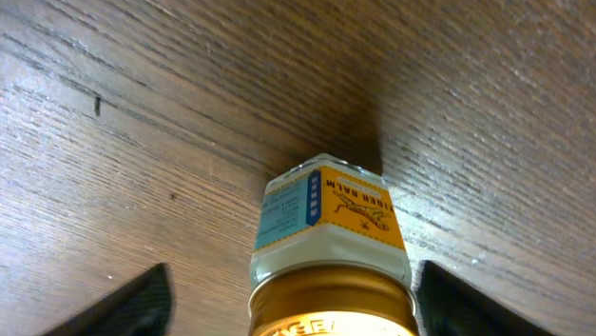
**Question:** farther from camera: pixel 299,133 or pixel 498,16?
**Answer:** pixel 299,133

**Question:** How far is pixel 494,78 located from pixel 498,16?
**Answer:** 1.6 cm

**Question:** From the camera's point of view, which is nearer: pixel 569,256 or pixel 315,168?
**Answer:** pixel 315,168

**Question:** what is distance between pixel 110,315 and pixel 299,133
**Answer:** 6.5 cm

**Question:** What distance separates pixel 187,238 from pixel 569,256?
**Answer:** 15.2 cm

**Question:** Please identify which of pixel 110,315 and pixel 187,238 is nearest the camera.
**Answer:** pixel 110,315

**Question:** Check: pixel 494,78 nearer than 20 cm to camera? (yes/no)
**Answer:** yes

